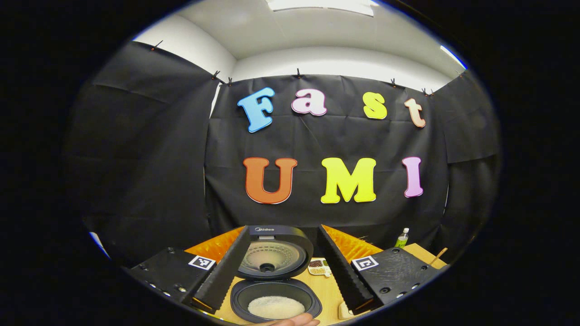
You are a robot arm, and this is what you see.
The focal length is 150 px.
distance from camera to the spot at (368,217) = 0.681 m
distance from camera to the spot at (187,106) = 0.614 m
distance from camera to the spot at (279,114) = 0.826 m
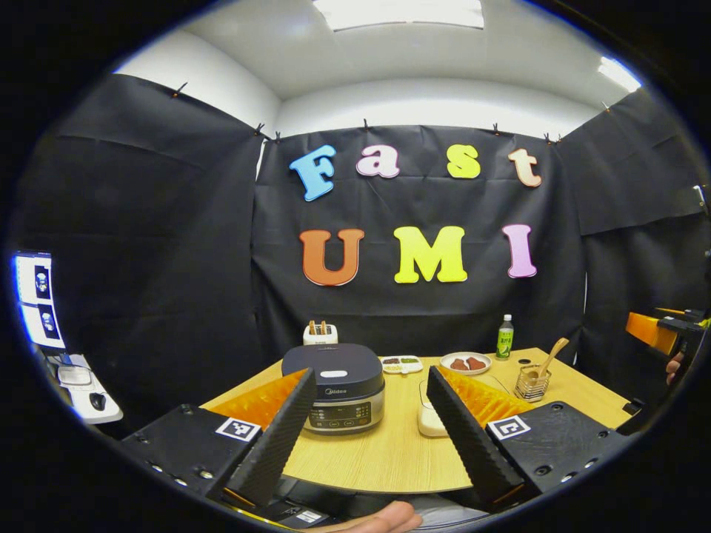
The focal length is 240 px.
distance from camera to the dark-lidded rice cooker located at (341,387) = 0.370 m
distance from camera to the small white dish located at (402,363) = 0.795 m
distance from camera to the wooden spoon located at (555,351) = 0.387 m
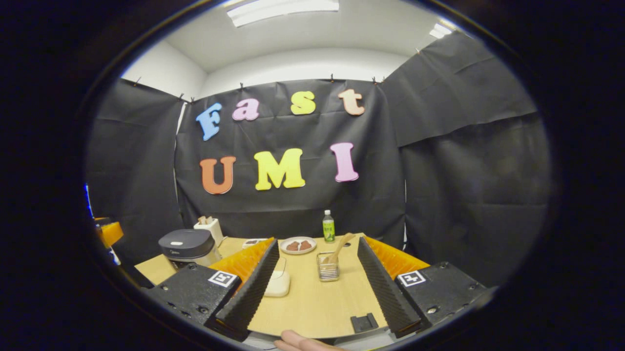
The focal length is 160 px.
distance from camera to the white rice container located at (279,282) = 0.414 m
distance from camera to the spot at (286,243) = 0.835 m
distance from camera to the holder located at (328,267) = 0.474 m
